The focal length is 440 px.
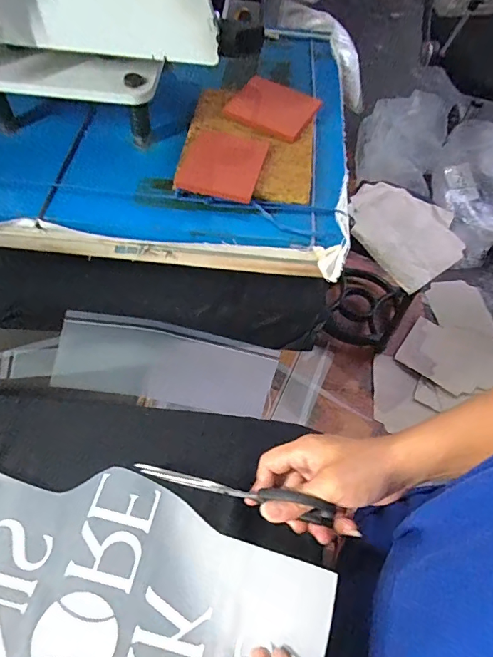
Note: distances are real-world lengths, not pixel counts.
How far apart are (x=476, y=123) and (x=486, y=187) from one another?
0.311 meters

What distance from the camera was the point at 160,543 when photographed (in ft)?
1.287

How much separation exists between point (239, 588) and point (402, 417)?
47.56 inches

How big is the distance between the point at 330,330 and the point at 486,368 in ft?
1.868

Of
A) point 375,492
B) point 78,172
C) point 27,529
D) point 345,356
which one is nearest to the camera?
point 375,492

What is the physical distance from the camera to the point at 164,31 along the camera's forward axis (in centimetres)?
38.1

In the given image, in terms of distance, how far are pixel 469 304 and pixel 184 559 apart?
166.1cm

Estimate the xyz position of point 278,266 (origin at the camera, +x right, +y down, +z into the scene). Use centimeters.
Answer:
(3.4, -6.5, 45.6)

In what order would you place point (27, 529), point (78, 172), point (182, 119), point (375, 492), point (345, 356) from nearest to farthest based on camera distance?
point (375, 492)
point (27, 529)
point (78, 172)
point (182, 119)
point (345, 356)

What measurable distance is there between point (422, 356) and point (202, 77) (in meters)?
1.319

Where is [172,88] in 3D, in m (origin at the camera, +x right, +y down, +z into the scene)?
(-0.086, -0.280, 0.510)

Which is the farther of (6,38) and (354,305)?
(354,305)

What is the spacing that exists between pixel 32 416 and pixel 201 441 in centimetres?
17.8

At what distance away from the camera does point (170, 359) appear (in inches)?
23.65

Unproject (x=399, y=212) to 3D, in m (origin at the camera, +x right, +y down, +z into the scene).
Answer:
(0.433, -0.328, 1.239)

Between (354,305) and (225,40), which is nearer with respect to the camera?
(225,40)

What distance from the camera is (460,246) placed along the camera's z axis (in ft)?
4.023

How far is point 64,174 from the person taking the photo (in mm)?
442

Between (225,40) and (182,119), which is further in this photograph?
(182,119)

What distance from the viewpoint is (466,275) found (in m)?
1.832

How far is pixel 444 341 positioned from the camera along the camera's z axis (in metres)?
1.609

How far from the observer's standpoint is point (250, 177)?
1.449 ft

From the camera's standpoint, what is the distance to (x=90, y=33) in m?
0.388
